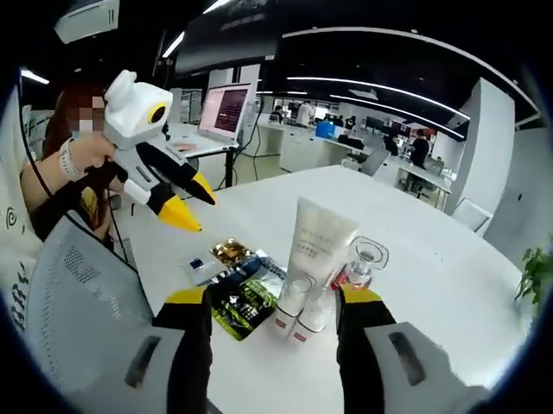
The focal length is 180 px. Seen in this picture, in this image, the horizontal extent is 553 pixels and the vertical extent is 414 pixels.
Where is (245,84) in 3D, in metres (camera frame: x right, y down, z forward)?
(-0.101, -0.444, 0.542)

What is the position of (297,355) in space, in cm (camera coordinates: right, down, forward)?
(3.1, 19.6, 18.1)

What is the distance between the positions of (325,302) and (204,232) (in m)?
0.322

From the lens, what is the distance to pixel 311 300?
14.5 centimetres

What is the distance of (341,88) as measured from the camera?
13.521 ft

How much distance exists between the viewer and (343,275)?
154mm

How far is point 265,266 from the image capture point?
1.058 ft

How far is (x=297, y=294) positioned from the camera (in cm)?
15.2

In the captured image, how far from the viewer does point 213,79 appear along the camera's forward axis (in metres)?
3.551

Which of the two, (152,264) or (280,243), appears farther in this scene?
(280,243)

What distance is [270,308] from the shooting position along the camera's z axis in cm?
24.6

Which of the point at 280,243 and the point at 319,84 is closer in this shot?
the point at 280,243

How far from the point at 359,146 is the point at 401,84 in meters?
2.796

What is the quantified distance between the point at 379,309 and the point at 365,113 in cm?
558.9

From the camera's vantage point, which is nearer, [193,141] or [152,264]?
[152,264]

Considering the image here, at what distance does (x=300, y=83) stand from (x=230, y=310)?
222.47 inches

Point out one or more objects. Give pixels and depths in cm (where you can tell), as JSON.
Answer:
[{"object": "gold sachet", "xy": [229, 252], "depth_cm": 34.6}, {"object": "small clear packet", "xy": [197, 265]}, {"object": "tube", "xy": [320, 237], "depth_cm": 15.9}, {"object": "glass bottle", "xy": [363, 259]}, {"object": "green sachet", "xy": [244, 297], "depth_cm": 25.8}]

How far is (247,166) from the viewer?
3.121 metres
